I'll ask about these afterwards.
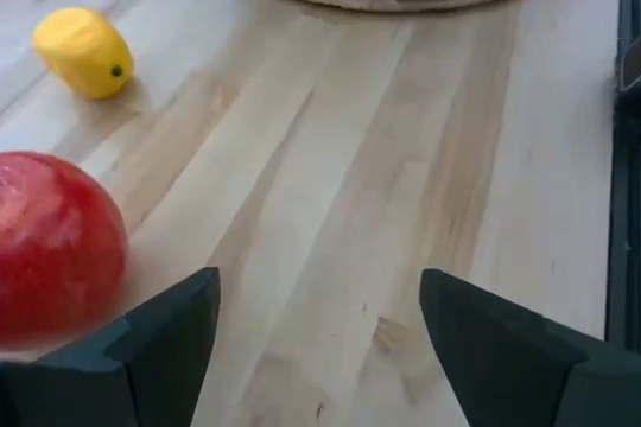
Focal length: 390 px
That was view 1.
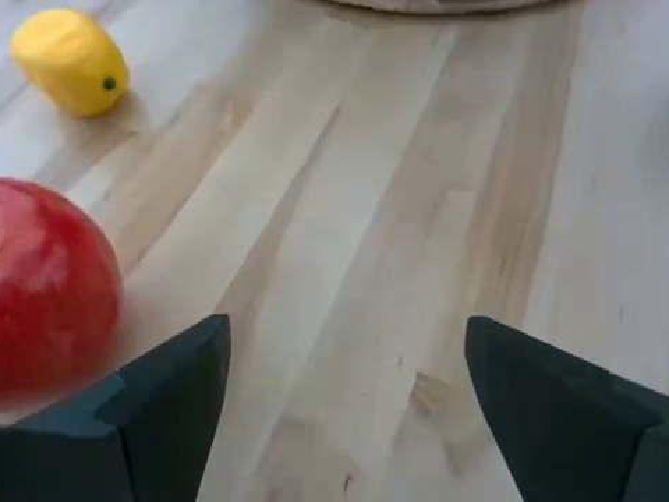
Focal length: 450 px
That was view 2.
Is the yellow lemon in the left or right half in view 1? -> left
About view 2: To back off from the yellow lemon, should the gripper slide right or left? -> right
